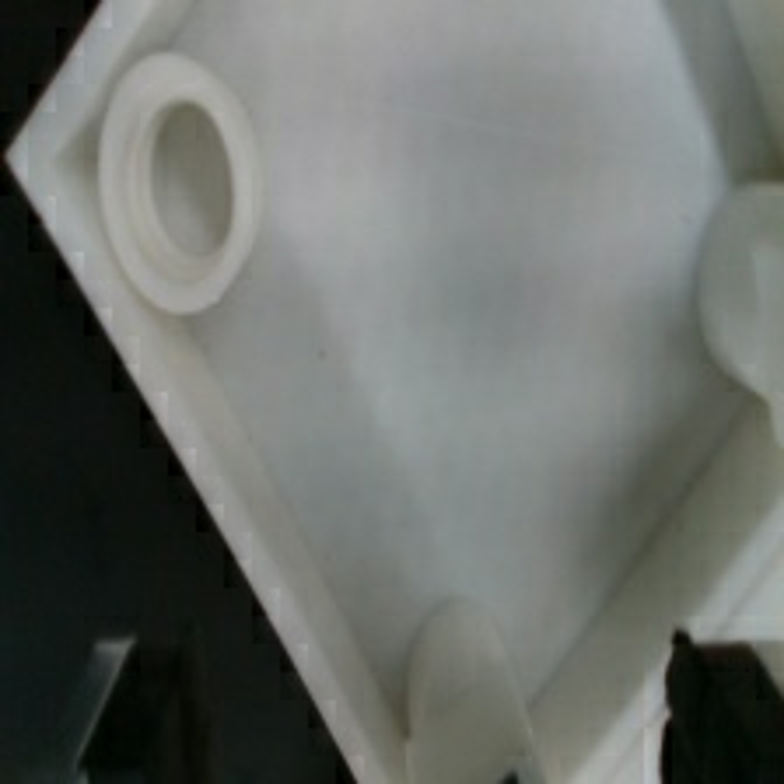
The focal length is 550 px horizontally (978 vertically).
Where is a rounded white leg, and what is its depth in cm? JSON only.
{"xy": [474, 684], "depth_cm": 15.5}
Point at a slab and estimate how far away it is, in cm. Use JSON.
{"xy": [421, 351], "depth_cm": 16.4}
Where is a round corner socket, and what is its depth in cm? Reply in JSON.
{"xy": [176, 176], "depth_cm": 15.0}
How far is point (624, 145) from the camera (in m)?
0.16
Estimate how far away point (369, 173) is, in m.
0.16
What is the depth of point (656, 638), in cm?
16.1
